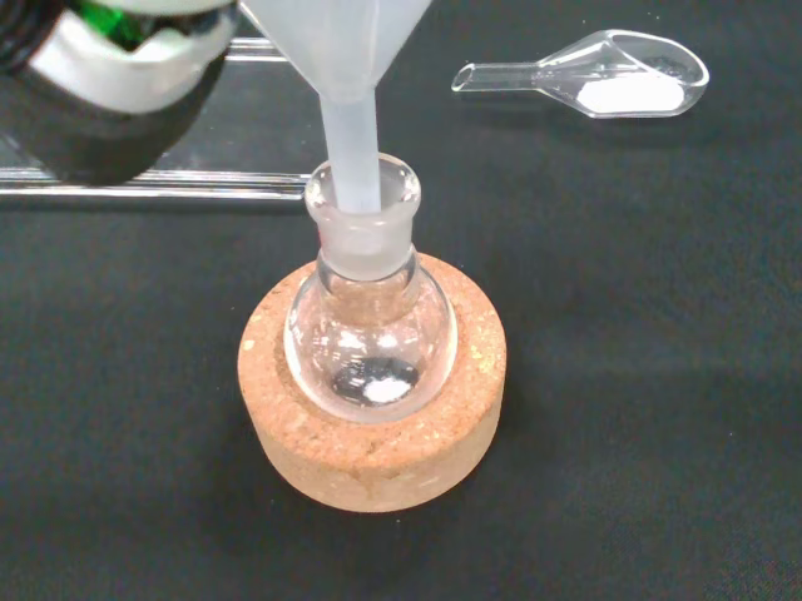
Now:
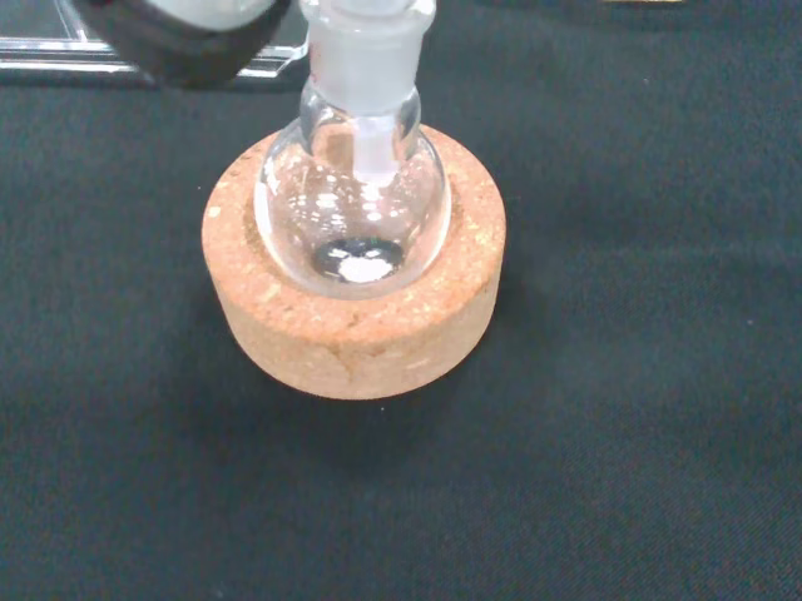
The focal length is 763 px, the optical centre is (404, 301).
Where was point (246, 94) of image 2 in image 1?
[273, 216]
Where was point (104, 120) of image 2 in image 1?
[146, 244]
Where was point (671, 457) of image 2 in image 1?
[659, 566]
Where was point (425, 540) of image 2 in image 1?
out of view
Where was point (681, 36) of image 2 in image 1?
[667, 153]
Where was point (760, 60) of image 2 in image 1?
[741, 175]
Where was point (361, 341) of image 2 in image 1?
[378, 467]
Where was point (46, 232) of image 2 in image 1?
[96, 353]
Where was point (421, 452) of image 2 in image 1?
[433, 563]
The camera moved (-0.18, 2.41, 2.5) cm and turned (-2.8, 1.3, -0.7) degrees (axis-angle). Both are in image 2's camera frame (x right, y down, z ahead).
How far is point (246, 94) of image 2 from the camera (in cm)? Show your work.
Match in image 1: (273, 216)
Lens distortion: small
Corrected for the turn = (273, 216) rotated by (2.8, -1.3, 0.7) degrees = (255, 176)
Shift in y = 176 − 94 = 82 px
Pixels from centre = 176 − 301 = -125 px
Depth = (focal length × move down − pixels from centre × move ahead) ÷ shift = (763 × 2.41 − (-125) × 2.5) ÷ 82 = (1838.83 − (-312.5)) ÷ 82 = 2151.33 ÷ 82 = 26.2 cm
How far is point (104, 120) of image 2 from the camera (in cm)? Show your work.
Match in image 1: (146, 244)
Lens distortion: small
Corrected for the turn = (146, 244) rotated by (2.8, -1.3, 0.7) degrees = (126, 202)
Shift in y = 202 − 120 = 82 px
Pixels from centre = 202 − 301 = -99 px
Depth = (focal length × move down − pixels from centre × move ahead) ÷ shift = (763 × 2.41 − (-99) × 2.5) ÷ 82 = (1838.83 − (-247.5)) ÷ 82 = 2086.33 ÷ 82 = 25.4 cm
